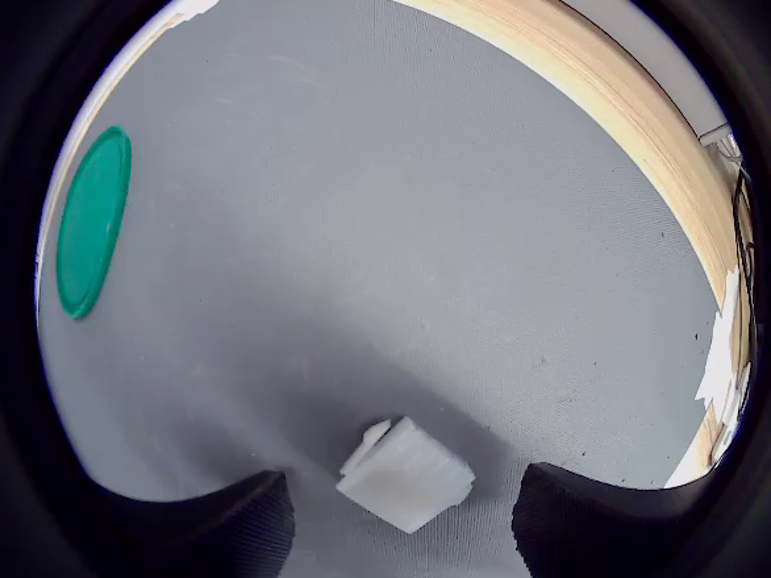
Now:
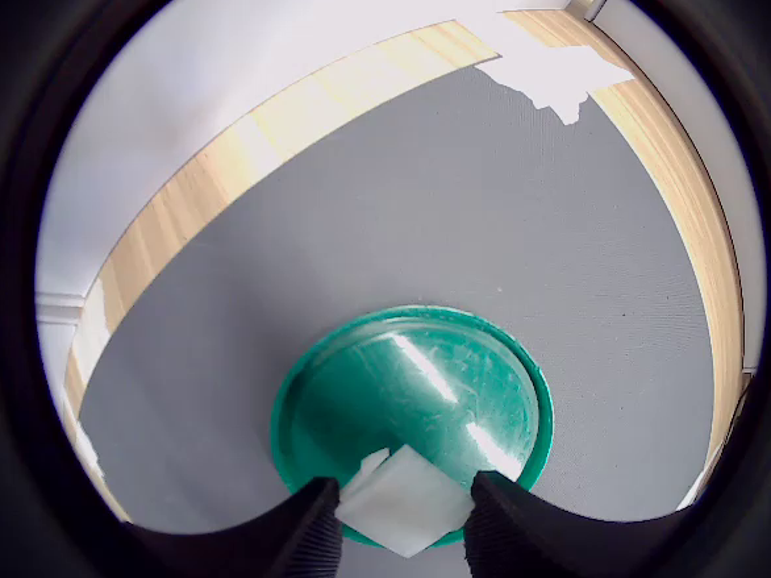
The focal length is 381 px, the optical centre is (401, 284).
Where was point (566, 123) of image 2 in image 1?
[206, 11]
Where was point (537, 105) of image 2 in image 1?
[190, 19]
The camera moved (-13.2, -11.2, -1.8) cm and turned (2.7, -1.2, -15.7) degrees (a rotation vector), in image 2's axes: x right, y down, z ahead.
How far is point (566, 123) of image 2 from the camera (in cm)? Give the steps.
In image 1: (206, 11)
Lens distortion: too large to triangulate
Estimated depth ≈ 12.2 cm
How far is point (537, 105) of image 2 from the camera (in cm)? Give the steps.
In image 1: (190, 19)
Lens distortion: too large to triangulate
Estimated depth ≈ 12.1 cm
